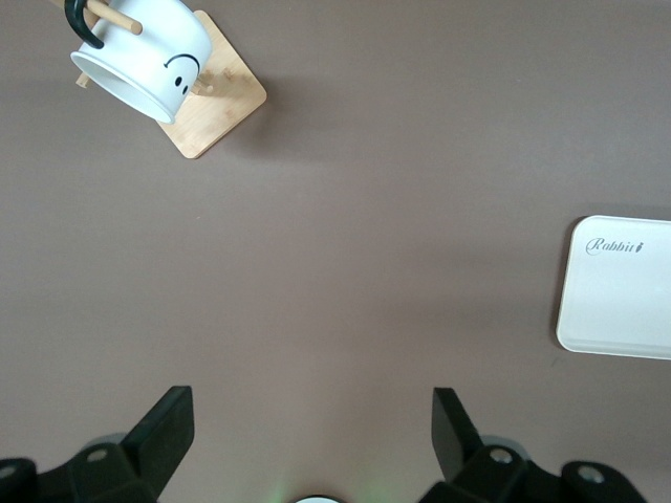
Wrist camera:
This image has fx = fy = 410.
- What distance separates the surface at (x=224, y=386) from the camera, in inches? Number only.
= 27.1
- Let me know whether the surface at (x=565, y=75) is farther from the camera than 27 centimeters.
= Yes.
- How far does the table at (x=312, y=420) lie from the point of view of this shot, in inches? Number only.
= 27.3
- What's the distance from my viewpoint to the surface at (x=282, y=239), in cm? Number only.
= 65.0
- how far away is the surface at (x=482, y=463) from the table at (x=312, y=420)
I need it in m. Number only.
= 0.638
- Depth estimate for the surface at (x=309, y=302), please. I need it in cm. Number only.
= 66.3
